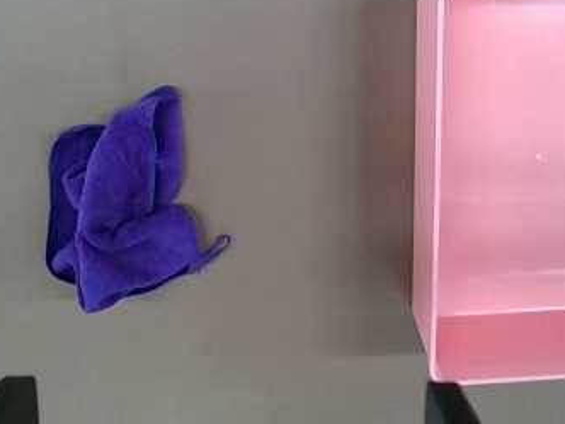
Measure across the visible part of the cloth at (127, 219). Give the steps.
Real size ≈ 15.1 cm
Edges: (91, 125), (155, 289)
Apparent size = √((155 − 91)² + (289 − 125)²) = 176 px
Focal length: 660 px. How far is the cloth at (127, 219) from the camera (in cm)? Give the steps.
Depth = focal length × real size / apparent size = 660 × 15.1 / 176 = 56.6 cm
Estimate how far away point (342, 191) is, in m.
0.593
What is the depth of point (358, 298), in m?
0.615
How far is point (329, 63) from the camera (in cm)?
56.8
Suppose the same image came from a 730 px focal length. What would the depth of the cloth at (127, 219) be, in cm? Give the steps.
Depth = focal length × real size / apparent size = 730 × 15.1 / 176 = 62.6 cm
